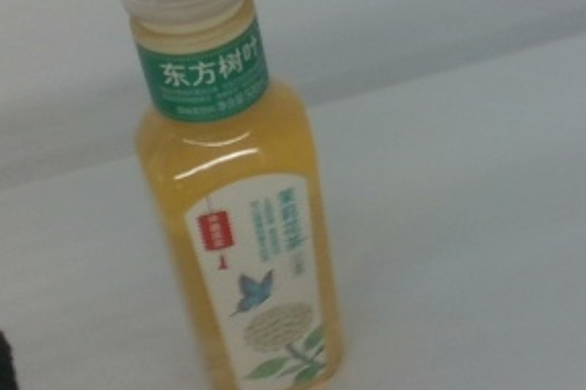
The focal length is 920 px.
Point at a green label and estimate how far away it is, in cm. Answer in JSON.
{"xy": [208, 84], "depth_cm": 29.1}
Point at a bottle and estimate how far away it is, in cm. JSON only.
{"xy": [222, 137], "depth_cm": 30.3}
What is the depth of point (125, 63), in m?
0.548
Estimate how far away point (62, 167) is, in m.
0.570
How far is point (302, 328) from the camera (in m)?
0.363
